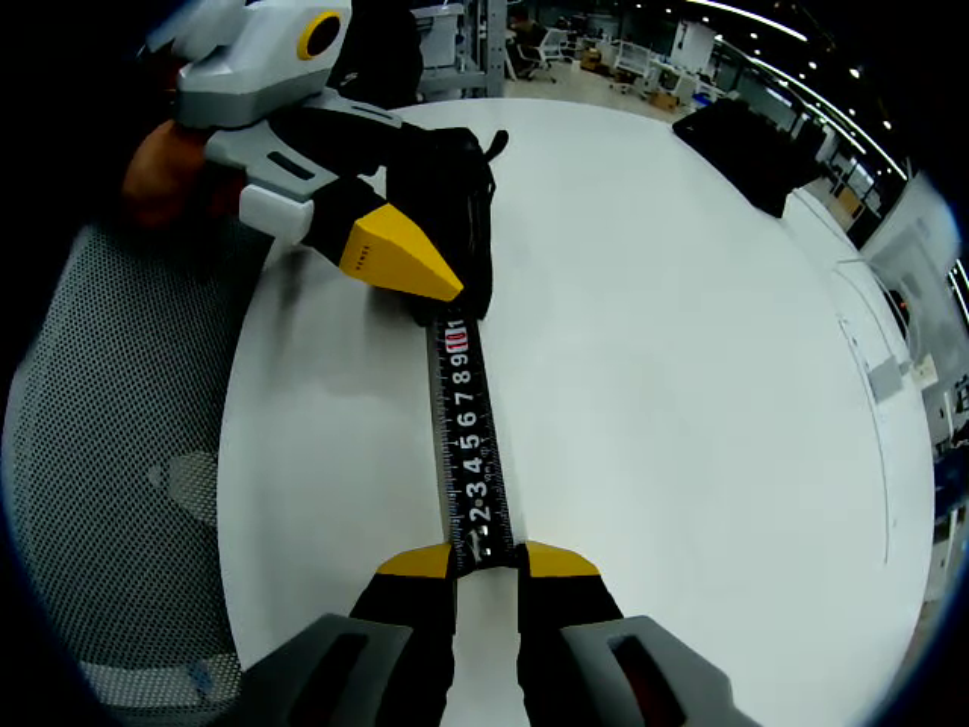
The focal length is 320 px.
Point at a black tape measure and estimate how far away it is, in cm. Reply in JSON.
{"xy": [482, 541], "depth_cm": 10.5}
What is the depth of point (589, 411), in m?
0.148
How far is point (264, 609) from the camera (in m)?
0.101
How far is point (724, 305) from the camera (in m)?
0.181
